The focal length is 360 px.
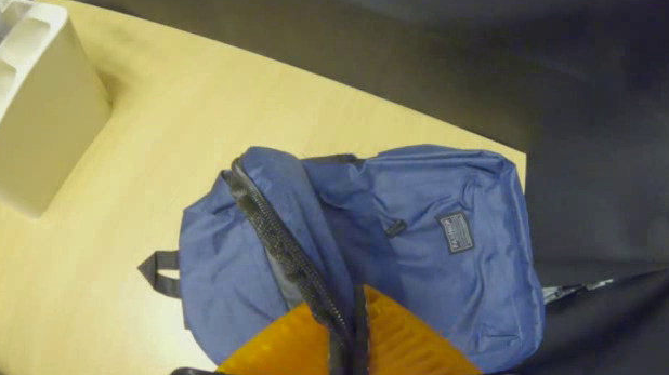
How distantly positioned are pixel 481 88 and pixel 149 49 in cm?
52.9

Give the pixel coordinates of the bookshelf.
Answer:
(34, 112)

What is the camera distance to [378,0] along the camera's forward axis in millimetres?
333

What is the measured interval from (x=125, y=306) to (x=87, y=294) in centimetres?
5.9

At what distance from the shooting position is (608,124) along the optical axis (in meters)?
0.337

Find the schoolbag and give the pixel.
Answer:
(429,242)

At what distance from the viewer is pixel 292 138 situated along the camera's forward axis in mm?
472

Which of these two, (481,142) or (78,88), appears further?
(481,142)

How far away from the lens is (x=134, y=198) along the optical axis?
1.331ft

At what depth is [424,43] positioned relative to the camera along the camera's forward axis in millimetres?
370

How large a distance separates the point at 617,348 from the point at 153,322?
1.976ft

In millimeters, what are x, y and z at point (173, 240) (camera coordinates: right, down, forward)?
(-192, 73, 392)

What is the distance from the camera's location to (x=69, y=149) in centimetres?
38.6

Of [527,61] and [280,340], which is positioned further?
[527,61]

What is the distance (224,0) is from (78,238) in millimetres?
417

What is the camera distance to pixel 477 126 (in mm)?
482

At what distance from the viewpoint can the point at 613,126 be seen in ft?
1.104

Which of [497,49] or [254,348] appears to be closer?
[254,348]

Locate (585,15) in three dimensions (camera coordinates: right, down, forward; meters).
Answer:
(0.243, -0.185, 0.243)

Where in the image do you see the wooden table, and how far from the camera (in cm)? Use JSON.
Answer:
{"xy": [180, 112], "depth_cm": 46.6}
